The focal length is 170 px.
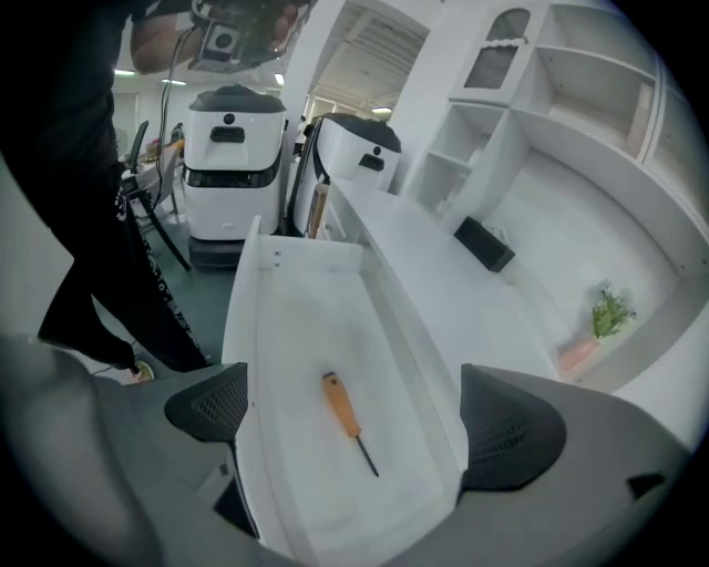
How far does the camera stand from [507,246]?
1.555 feet

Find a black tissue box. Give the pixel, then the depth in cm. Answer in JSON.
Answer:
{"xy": [485, 244], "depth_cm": 51.5}

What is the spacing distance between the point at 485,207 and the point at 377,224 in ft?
1.79

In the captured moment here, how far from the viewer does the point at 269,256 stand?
1.094ft

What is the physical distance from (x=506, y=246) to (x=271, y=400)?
2.566ft

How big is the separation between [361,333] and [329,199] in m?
0.55

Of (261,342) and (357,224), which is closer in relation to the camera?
(261,342)

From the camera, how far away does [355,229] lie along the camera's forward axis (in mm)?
430

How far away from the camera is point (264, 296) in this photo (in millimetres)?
311

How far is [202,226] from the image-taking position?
2.487 ft

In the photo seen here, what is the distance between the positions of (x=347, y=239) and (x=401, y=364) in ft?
1.16

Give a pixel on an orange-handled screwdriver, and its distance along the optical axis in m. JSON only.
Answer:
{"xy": [343, 408], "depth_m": 0.212}

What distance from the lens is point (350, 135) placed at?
2.437ft

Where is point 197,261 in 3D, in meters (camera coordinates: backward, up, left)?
(-0.842, 0.138, 0.991)

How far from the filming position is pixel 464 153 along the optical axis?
0.62 meters

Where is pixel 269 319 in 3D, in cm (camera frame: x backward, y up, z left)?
(-28.5, -6.6, 15.2)

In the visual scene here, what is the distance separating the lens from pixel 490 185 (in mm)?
484

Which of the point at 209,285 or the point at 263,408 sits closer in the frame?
the point at 263,408

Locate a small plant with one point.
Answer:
[604,315]

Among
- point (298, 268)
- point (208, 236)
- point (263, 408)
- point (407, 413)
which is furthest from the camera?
point (208, 236)

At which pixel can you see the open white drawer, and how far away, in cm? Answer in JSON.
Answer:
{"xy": [291, 322], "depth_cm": 29.6}
